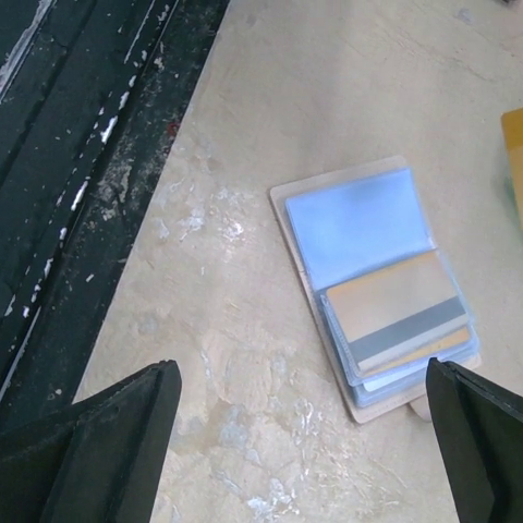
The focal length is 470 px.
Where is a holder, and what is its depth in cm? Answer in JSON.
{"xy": [351, 223], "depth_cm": 31.1}
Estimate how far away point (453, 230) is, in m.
0.349
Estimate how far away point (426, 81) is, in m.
0.371
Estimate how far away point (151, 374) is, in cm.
12.5
